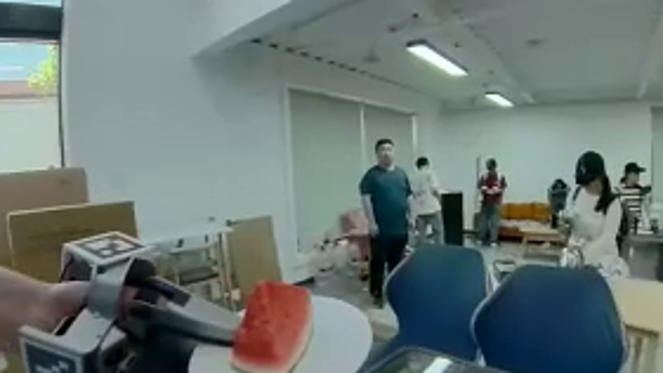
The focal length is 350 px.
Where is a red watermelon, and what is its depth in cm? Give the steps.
Pixel: (272, 338)
Endpoints: (244, 320), (306, 341)
Size in the image = √((306 - 244)² + (341 - 320)²) = 65 px
Actual size ≈ 5.3 cm
Distance = focal length · actual size / size in the image = 350 · 5.3 / 65 = 28.5 cm
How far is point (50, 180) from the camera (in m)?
1.68
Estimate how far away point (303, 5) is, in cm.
226.4
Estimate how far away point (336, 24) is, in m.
3.22
